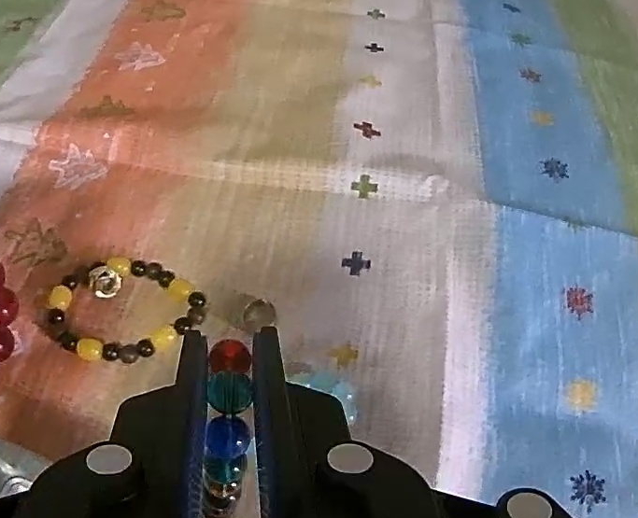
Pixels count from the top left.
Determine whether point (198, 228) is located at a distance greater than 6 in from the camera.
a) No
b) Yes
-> b)
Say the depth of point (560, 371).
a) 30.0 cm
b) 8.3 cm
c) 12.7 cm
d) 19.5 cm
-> a)
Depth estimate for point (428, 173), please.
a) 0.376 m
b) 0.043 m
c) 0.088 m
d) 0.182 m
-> a)
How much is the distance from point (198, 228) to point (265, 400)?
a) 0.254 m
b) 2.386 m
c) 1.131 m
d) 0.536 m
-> a)
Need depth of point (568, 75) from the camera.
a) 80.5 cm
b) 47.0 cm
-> b)
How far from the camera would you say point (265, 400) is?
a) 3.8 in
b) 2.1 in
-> a)
